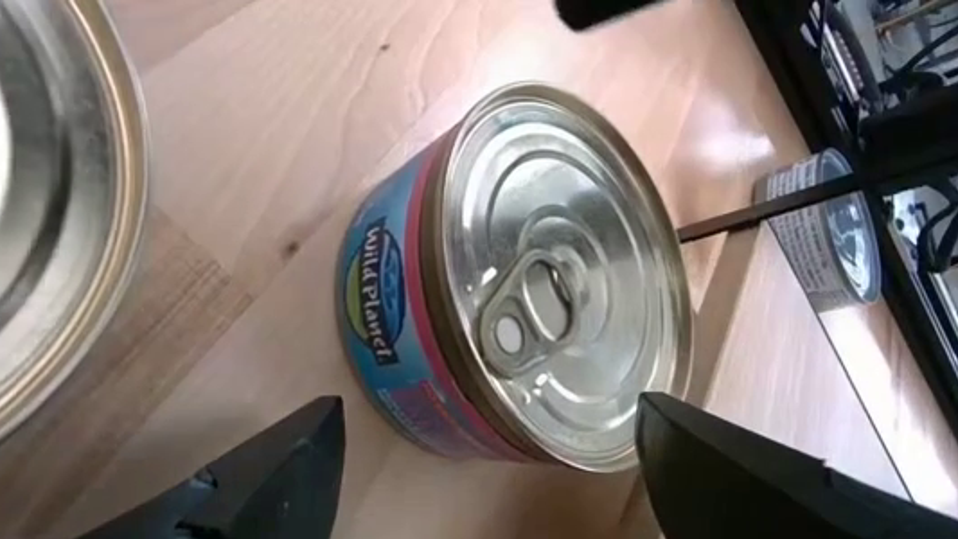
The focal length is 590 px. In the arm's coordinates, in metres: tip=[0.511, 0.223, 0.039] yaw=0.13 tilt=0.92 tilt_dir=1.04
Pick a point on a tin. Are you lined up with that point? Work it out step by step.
Tin: at (514, 315)
Spot straight below the gripper: (460, 426)
Gap right in the image ≈ 0.009 m
Gap up in the image ≈ 0.023 m
Image right, in the arm's axes = (cos(yaw), sin(yaw)) = (cos(0.13), sin(0.13)) = (0.992, 0.130)
Image up, in the arm's axes = (-sin(yaw), cos(yaw)) = (-0.130, 0.992)
Move = gap right × image right + gap up × image up = 0.009 × (0.992, 0.130) + 0.023 × (-0.130, 0.992) = (0.006, 0.024) m
Goal = tip + move = (0.511, 0.223) + (0.006, 0.024) = (0.517, 0.247) m
Length of the move = √(0.006² + 0.024²) = 0.025 m
Lined up (within 0.02 m)? 0.025 ≥ 0.02, so no
